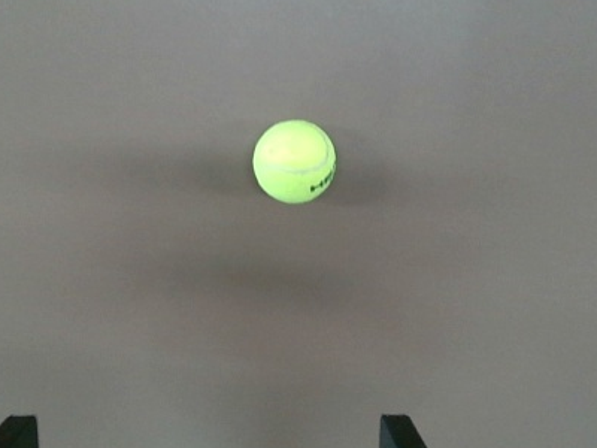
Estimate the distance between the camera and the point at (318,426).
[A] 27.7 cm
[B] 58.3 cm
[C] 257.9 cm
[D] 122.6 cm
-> B
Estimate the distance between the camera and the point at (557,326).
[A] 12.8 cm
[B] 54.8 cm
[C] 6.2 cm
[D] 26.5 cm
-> B
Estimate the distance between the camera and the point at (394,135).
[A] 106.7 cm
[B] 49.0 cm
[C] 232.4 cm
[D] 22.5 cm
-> B
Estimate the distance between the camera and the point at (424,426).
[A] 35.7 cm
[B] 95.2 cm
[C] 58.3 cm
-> C
